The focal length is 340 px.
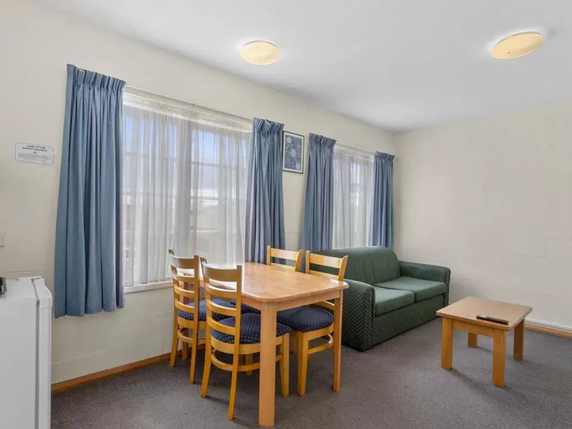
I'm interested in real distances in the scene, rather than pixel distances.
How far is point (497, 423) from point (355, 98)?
320 centimetres

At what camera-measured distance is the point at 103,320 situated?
2.52 meters

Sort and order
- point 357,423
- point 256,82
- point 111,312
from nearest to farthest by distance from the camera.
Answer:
point 357,423, point 111,312, point 256,82

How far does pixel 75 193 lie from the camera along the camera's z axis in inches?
90.6

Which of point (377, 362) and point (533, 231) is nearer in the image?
point (377, 362)

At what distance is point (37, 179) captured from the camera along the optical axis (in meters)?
2.23

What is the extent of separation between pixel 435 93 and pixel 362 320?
2.51 meters

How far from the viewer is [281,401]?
2.26 metres

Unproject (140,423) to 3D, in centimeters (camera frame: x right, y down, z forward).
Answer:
(-87, 125, 199)

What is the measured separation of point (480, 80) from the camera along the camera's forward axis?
328cm

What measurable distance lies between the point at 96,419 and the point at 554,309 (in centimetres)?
458

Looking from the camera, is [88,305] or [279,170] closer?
[88,305]

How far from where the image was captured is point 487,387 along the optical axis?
2.53 m

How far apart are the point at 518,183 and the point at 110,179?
444cm

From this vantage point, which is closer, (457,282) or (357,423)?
(357,423)

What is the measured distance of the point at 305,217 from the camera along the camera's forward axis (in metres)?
3.92

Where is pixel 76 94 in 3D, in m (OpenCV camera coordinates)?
(-1.46, -0.84, 2.33)

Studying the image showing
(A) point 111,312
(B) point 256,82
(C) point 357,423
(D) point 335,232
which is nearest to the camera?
(C) point 357,423

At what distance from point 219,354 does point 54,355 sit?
1252 mm

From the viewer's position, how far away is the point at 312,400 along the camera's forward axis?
2.28 metres

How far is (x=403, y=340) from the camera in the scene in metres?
3.50

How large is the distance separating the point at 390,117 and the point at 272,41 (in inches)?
96.7

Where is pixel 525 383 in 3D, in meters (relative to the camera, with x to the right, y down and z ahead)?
(1.85, 1.31, 2.62)
